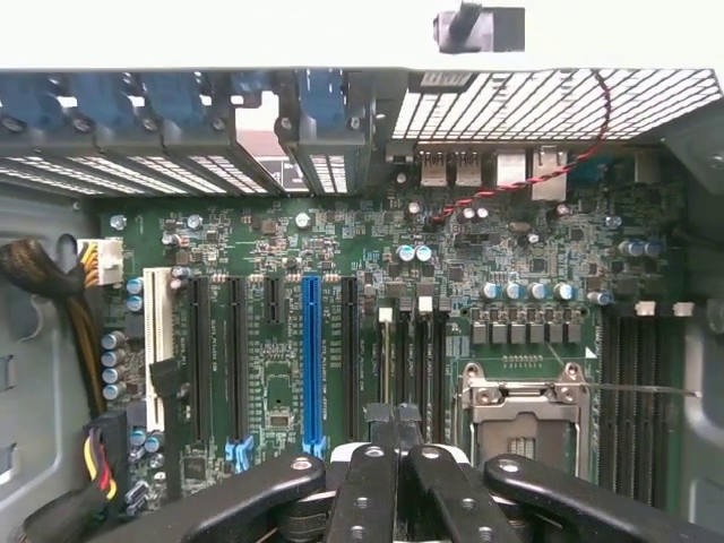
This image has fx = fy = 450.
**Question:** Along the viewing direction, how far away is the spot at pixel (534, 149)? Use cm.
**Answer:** About 21.8 cm.

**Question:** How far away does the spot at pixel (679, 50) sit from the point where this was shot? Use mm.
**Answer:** About 95 mm.

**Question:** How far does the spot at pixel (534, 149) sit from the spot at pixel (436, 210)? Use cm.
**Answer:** About 5.9 cm.

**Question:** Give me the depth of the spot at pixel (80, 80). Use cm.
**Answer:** About 12.1 cm.

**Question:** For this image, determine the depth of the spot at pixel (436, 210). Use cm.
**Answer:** About 24.8 cm.

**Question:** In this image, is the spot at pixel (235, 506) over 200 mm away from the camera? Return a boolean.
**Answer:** False

